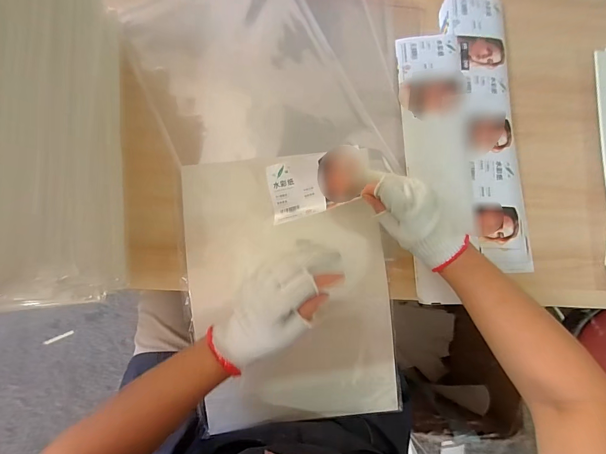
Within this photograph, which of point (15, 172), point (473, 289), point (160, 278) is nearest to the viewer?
point (15, 172)

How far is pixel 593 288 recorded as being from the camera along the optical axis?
47.3 centimetres

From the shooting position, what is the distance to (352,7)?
1.694 feet

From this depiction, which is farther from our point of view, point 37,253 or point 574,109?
point 574,109

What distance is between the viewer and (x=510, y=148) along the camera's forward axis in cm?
48.0

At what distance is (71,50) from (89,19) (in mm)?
57

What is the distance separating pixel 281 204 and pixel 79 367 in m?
1.16

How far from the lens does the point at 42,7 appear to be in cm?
28.5

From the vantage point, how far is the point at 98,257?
1.183 ft

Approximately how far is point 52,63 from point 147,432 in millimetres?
353

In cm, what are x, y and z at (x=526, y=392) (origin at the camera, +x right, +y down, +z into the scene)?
(22.6, 16.7, 33.6)

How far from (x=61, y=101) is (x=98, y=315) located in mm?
1107

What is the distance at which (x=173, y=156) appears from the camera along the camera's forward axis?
0.45 m

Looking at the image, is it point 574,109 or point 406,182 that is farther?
point 574,109

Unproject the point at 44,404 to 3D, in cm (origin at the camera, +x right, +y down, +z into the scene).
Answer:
(-87.6, 60.0, 112.5)

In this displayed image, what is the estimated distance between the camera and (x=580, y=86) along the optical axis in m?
0.51

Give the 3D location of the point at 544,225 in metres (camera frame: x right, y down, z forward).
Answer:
(0.371, -0.002, 0.510)

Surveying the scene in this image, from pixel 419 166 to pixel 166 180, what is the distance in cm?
34.8

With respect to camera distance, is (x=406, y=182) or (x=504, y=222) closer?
(x=406, y=182)

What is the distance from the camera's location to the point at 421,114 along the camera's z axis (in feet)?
1.56

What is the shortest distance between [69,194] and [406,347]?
3.770 ft

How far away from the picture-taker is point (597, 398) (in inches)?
11.19

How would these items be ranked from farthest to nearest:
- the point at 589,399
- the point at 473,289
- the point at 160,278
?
the point at 160,278, the point at 473,289, the point at 589,399
